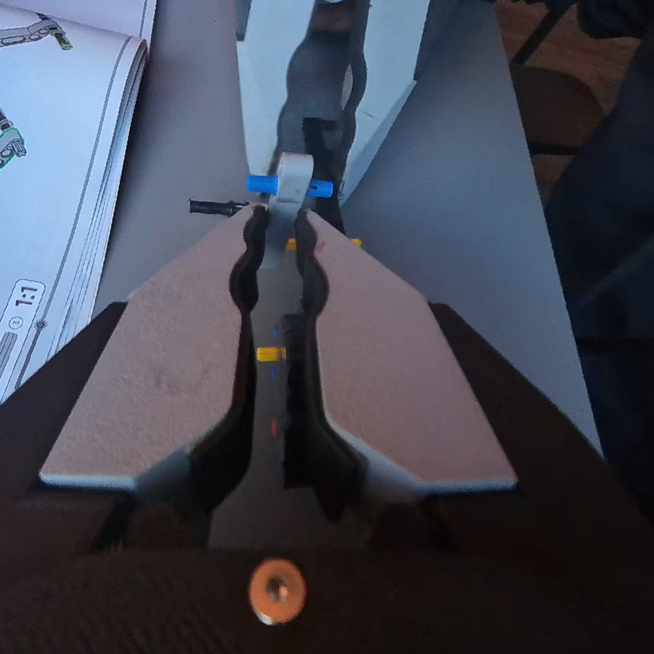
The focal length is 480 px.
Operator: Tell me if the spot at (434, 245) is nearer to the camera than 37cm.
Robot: Yes.
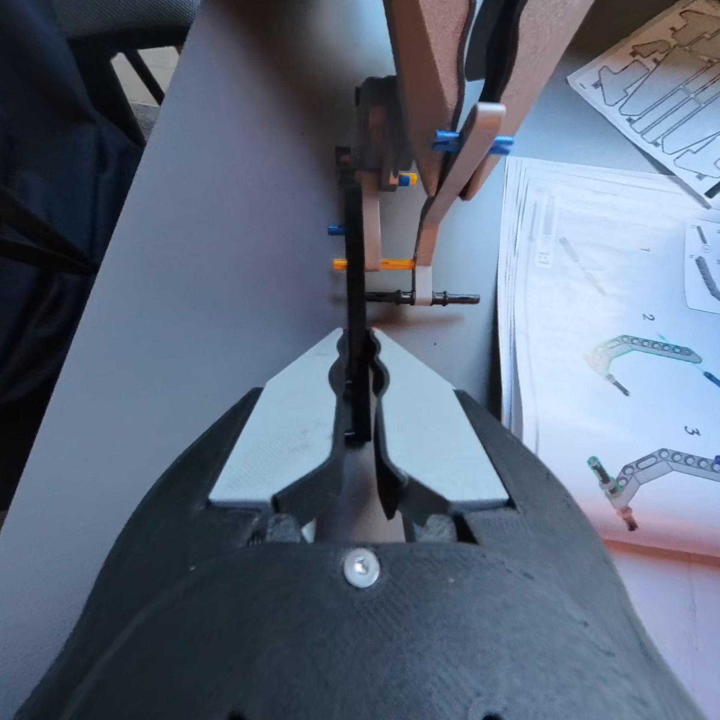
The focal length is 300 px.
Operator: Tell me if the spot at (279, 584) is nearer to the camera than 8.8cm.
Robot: Yes.
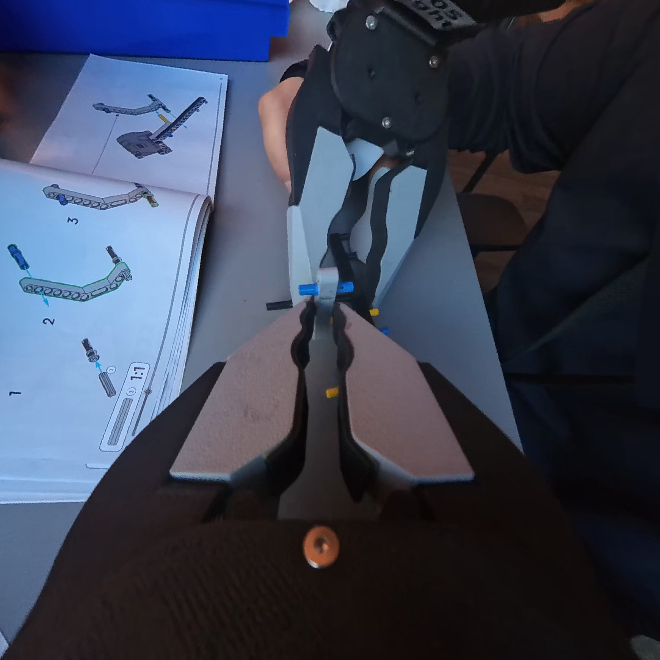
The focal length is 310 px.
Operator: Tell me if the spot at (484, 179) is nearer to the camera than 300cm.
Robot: Yes.
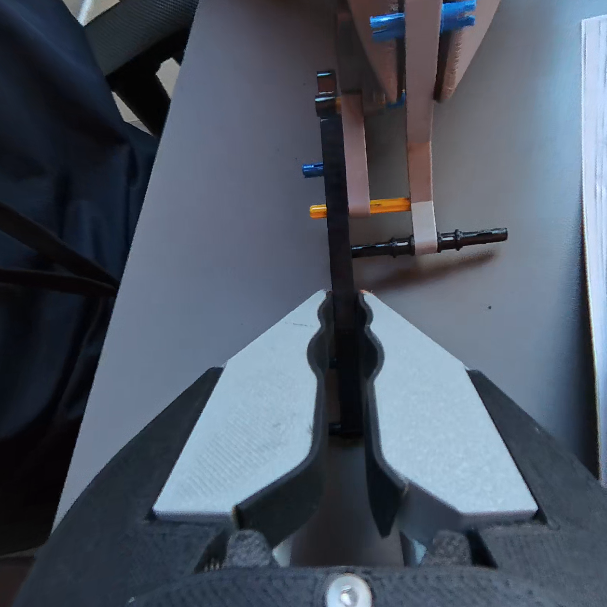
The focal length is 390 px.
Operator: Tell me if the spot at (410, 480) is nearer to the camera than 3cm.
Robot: No.
